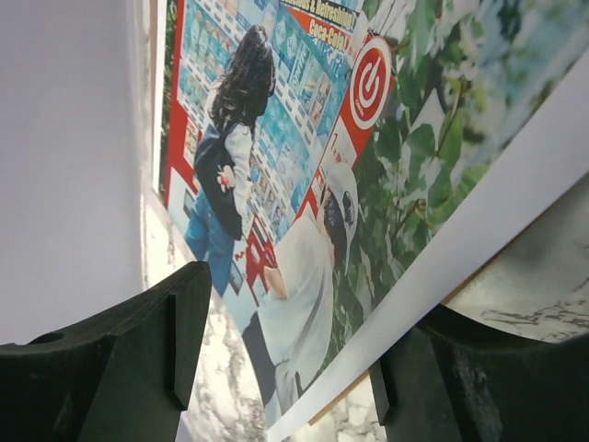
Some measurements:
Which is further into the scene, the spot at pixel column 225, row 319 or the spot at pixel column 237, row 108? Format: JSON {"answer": "spot at pixel column 225, row 319"}
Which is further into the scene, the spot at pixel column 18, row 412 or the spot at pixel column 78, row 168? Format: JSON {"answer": "spot at pixel column 78, row 168"}
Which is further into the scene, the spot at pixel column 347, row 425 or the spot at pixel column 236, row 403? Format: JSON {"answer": "spot at pixel column 236, row 403"}
